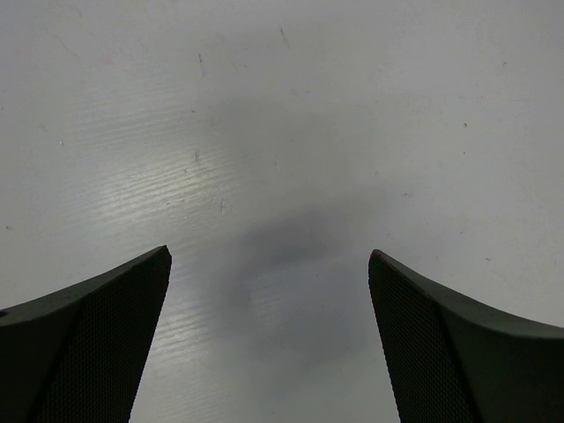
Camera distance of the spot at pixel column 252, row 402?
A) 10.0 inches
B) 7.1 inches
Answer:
A
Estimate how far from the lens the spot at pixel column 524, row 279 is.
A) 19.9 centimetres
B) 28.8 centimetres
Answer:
B
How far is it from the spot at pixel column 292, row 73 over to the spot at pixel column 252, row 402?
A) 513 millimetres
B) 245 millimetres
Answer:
B
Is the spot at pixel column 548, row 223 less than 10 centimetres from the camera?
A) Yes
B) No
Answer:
B
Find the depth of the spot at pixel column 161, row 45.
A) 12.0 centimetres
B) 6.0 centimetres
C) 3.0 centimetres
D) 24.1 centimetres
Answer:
D
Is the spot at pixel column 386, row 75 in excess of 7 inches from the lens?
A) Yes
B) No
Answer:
A
